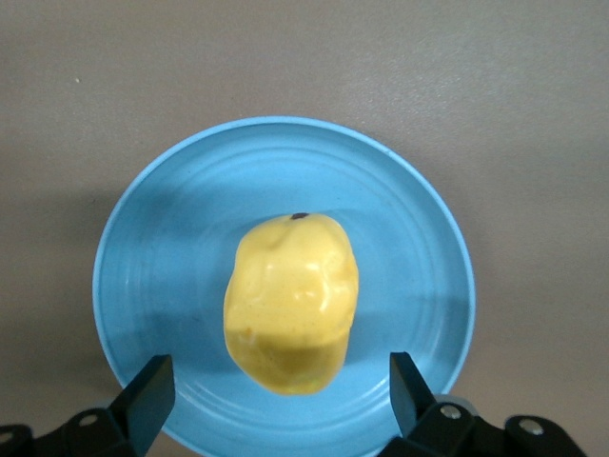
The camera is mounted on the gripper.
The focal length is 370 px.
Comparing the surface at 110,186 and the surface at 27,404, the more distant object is the surface at 27,404.
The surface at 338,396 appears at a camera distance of 21.2 centimetres.
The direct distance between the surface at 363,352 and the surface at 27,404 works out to 21.5 centimetres.
